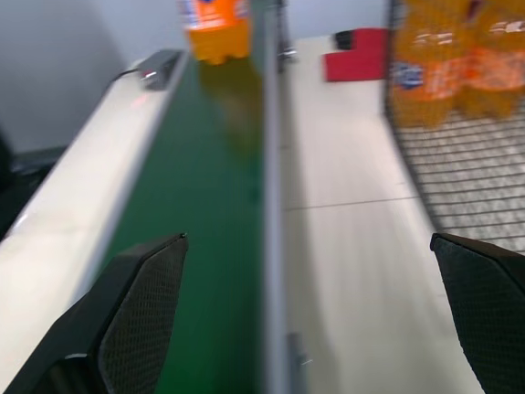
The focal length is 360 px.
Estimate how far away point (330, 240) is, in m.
0.26
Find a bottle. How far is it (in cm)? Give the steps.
Position in the image: (216, 23)
Edge pixels: (185, 29), (250, 29)
Size in pixels = 250 - 185 = 65 px
Physical size ≈ 6.2 cm
Distance from the camera = focal length · physical size / size in pixels = 360 · 6.2 / 65 = 34.3 cm
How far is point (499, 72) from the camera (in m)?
0.31
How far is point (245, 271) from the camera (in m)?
0.16
